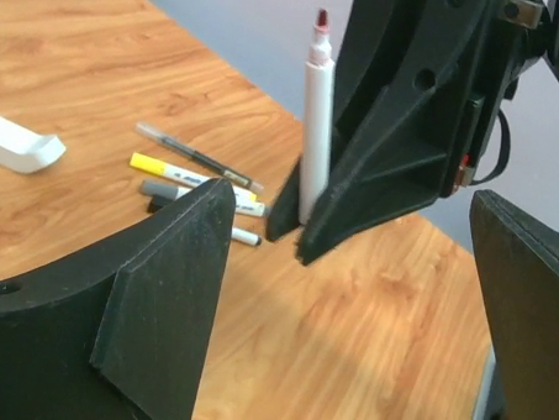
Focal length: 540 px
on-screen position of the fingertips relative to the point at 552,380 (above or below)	above
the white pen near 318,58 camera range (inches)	7
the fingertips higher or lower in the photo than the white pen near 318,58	lower
